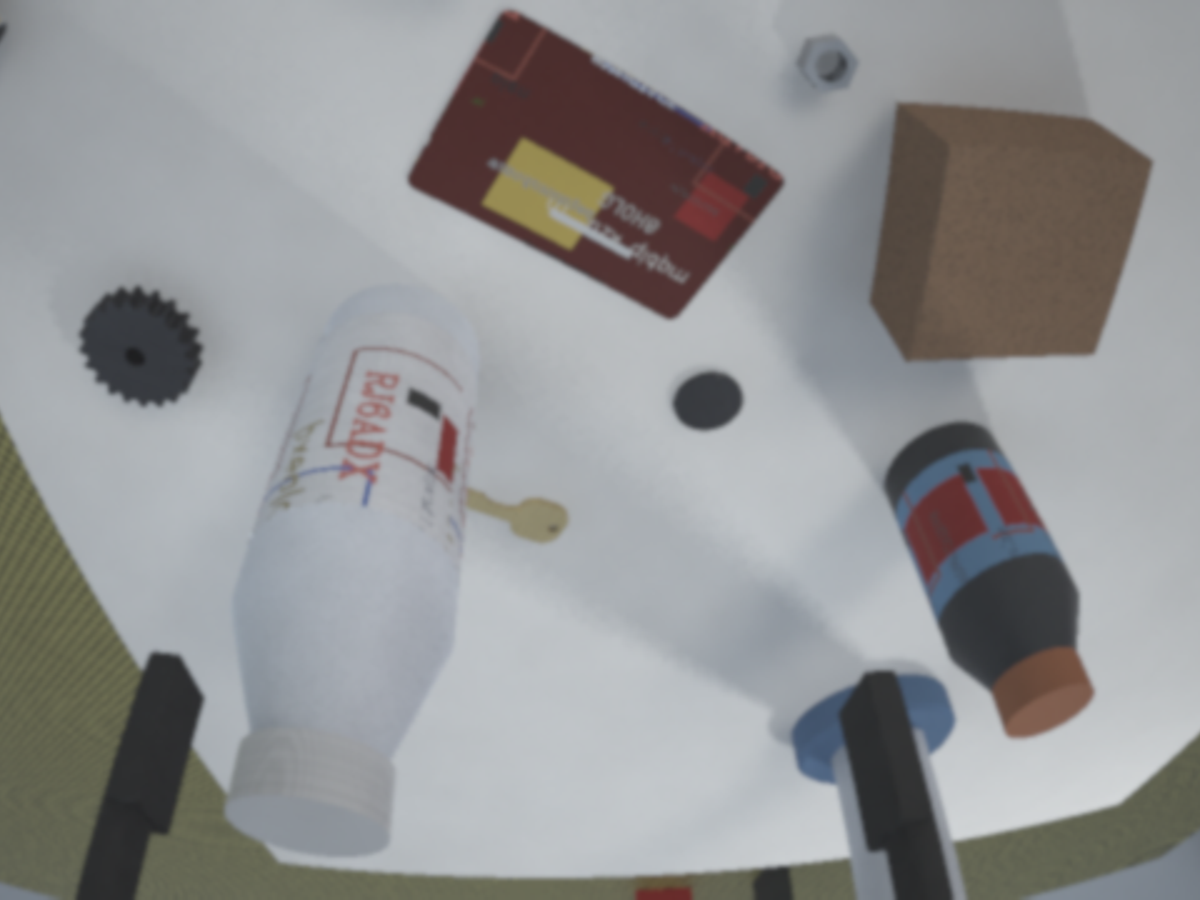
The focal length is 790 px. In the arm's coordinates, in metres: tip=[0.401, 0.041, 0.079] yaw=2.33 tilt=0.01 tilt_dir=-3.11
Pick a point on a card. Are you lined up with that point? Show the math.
Card: at (591, 168)
Spot straight below the gripper: (528, 250)
Offset right in the picture ≈ 0.016 m
Offset up in the picture ≈ 0.025 m
Picture right, in the arm's axes = (cos(yaw), sin(yaw)) = (cos(2.33), sin(2.33)) = (-0.688, 0.725)
Picture up, in the arm's axes = (-sin(yaw), cos(yaw)) = (-0.725, -0.688)
Move = offset right × picture right + offset up × picture up = 0.016 × (-0.688, 0.725) + 0.025 × (-0.725, -0.688) = (-0.029, -0.006) m
New position = tip + move = (0.401, 0.041) + (-0.029, -0.006) = (0.372, 0.035) m
Length of the move = √((-0.029)² + (-0.006)²) = 0.030 m
Lined up (within 0.02 m)? 0.030 ≥ 0.02, so no
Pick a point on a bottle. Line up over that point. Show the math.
Bottle: at (353, 573)
Spot straight below the gripper: (528, 250)
Offset right in the picture ≈ -0.031 m
Offset up in the picture ≈ -0.012 m
Picture right, in the arm's axes = (cos(yaw), sin(yaw)) = (cos(2.33), sin(2.33)) = (-0.688, 0.725)
Picture up, in the arm's axes = (-sin(yaw), cos(yaw)) = (-0.725, -0.688)
Move = offset right × picture right + offset up × picture up = -0.031 × (-0.688, 0.725) + (-0.012) × (-0.725, -0.688) = (0.030, -0.014) m
New position = tip + move = (0.401, 0.041) + (0.030, -0.014) = (0.431, 0.027) m
Length of the move = √(0.030² + (-0.014)²) = 0.033 m
Lined up before moving (within 0.02 m)? 0.033 ≥ 0.02, so no
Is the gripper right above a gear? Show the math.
Gear: at (141, 346)
Spot straight below the gripper: (528, 250)
Offset right in the picture ≈ -0.117 m
Offset up in the picture ≈ -0.024 m
Picture right, in the arm's axes = (cos(yaw), sin(yaw)) = (cos(2.33), sin(2.33)) = (-0.688, 0.725)
Picture up, in the arm's axes = (-sin(yaw), cos(yaw)) = (-0.725, -0.688)
Move = offset right × picture right + offset up × picture up = -0.117 × (-0.688, 0.725) + (-0.024) × (-0.725, -0.688) = (0.098, -0.068) m
New position = tip + move = (0.401, 0.041) + (0.098, -0.068) = (0.499, -0.027) m
Length of the move = √(0.098² + (-0.068)²) = 0.119 m
Lined up (within 0.02 m)? 0.119 ≥ 0.02, so no
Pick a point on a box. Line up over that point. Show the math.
Box: at (1003, 231)
Spot straight below the gripper: (528, 250)
Offset right in the picture ≈ 0.117 m
Offset up in the picture ≈ 0.031 m
Picture right, in the arm's axes = (cos(yaw), sin(yaw)) = (cos(2.33), sin(2.33)) = (-0.688, 0.725)
Picture up, in the arm's axes = (-sin(yaw), cos(yaw)) = (-0.725, -0.688)
Move = offset right × picture right + offset up × picture up = 0.117 × (-0.688, 0.725) + 0.031 × (-0.725, -0.688) = (-0.103, 0.063) m
New position = tip + move = (0.401, 0.041) + (-0.103, 0.063) = (0.298, 0.104) m
Length of the move = √((-0.103)² + 0.063²) = 0.121 m
Lined up before moving (within 0.02 m)? 0.121 ≥ 0.02, so no
